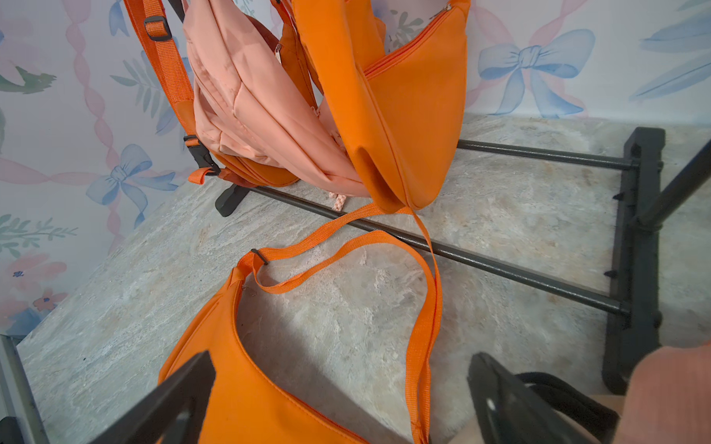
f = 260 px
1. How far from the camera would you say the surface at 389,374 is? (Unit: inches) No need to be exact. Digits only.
11
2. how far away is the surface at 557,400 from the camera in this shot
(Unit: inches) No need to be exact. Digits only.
7
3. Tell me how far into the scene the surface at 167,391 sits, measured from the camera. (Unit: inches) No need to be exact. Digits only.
3
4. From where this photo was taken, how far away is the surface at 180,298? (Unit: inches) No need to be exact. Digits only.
16
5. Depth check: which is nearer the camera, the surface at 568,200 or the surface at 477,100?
surface at 568,200
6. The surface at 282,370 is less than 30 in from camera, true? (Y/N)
Y
